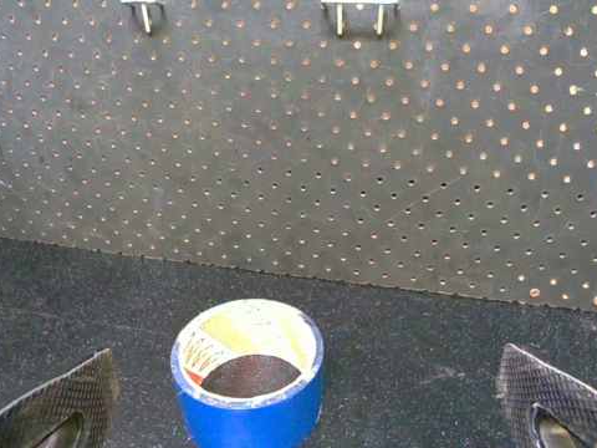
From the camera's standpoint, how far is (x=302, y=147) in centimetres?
34.2

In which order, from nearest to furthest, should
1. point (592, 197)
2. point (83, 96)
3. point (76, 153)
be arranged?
point (592, 197)
point (83, 96)
point (76, 153)

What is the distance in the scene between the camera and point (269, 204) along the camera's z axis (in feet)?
1.221

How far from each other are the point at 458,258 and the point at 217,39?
0.884 ft

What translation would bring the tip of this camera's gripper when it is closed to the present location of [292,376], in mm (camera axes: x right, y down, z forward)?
(-7, 78, 192)

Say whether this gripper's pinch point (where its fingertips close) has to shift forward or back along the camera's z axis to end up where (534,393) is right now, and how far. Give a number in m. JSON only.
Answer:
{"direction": "back", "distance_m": 0.017}

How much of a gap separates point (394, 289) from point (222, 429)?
0.686 feet

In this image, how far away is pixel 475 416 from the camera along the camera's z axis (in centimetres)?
26.1

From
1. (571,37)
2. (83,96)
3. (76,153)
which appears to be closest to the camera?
(571,37)

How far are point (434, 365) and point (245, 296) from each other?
171 mm

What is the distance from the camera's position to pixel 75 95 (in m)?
0.371

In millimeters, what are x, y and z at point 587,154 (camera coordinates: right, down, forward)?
(214, -51, 295)

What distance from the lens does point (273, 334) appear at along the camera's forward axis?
29.3cm

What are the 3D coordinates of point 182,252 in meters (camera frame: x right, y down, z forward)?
(-0.118, 0.029, 0.417)

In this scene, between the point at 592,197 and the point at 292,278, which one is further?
the point at 292,278

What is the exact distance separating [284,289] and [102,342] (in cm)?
15.6

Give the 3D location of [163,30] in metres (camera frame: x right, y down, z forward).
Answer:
(-0.107, -0.154, 0.328)

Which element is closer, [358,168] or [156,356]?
[156,356]

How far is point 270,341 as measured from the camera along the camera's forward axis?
298 mm

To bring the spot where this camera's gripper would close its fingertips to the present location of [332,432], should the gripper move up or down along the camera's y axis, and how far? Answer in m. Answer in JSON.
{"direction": "down", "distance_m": 0.100}

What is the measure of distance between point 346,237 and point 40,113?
30.8 centimetres

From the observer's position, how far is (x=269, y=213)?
37.6 cm

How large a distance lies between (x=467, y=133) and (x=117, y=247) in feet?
1.165

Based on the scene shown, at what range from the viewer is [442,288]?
1.200 feet

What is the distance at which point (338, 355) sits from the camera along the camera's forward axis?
0.309 metres

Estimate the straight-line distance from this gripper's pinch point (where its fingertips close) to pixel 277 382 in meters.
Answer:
0.206

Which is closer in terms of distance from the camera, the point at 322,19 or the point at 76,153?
the point at 322,19
